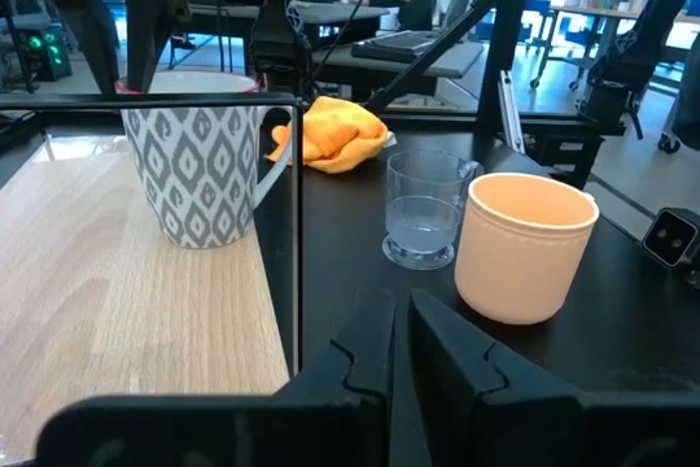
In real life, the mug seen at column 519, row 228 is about 0.11 m long.
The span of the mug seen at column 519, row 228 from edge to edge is 0.08 m.
